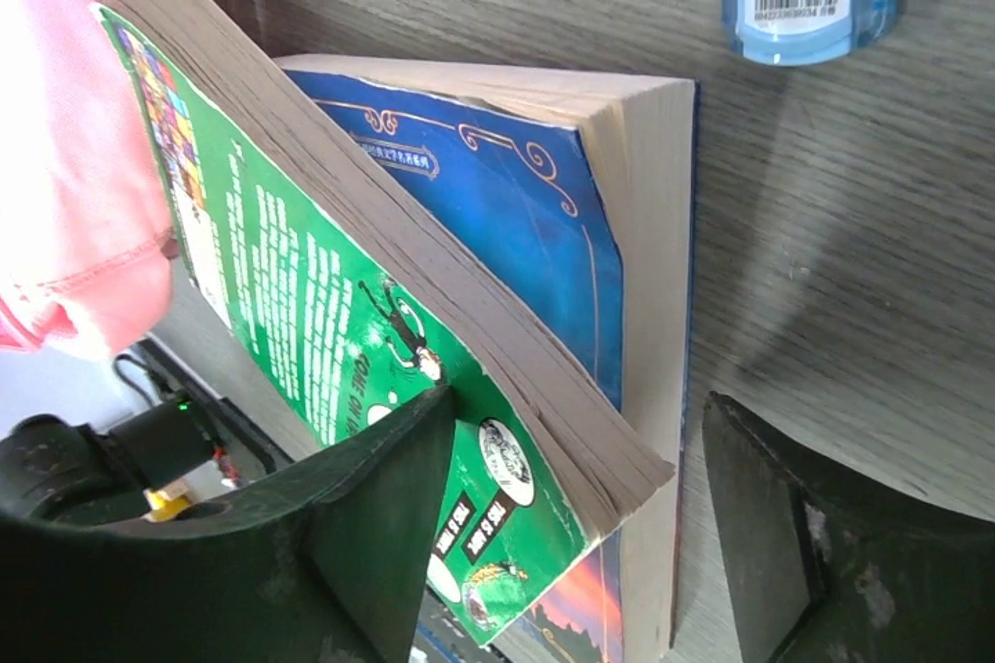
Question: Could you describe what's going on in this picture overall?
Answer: Two thick paperback books lie on a grey wood-grain surface, a green one resting diagonally across a blue one. Two dark gripper fingers reach in from the bottom, with one over the green book. Pink fabric hangs at the upper left, and the bottom of a light blue container shows at the top edge.

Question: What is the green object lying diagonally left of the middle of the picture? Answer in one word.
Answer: Book

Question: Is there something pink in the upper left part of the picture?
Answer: Yes, there is pink fabric in the upper left.

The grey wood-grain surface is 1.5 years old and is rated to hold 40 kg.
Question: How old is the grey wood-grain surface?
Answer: The grey wood-grain surface is 1.5 years old.

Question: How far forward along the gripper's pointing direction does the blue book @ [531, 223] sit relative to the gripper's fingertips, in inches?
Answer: 0.8 inches

